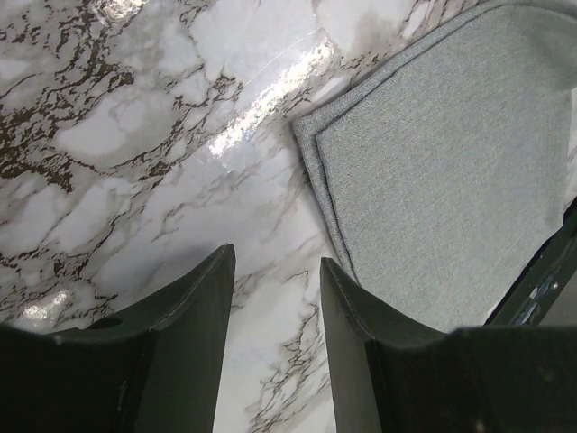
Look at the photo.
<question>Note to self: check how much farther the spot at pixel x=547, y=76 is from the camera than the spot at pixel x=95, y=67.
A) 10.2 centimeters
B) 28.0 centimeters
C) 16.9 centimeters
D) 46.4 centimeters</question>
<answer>C)</answer>
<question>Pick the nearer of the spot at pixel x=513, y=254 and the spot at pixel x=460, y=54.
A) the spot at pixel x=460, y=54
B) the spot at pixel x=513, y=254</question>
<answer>A)</answer>
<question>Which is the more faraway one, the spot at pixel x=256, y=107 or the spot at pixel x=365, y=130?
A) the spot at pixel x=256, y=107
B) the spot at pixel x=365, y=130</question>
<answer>B)</answer>
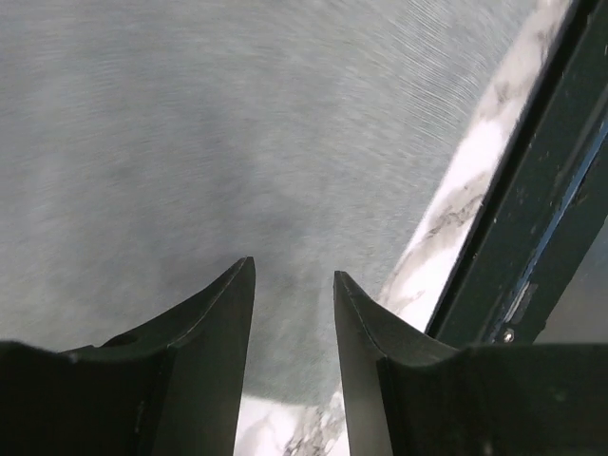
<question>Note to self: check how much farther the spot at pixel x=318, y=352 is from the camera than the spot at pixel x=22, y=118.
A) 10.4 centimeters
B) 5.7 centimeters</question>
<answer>A)</answer>
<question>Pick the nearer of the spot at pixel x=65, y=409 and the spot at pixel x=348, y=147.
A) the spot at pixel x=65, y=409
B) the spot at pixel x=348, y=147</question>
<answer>A)</answer>
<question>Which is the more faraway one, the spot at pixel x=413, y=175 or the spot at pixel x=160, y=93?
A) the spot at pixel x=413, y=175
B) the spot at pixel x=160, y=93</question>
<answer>A)</answer>
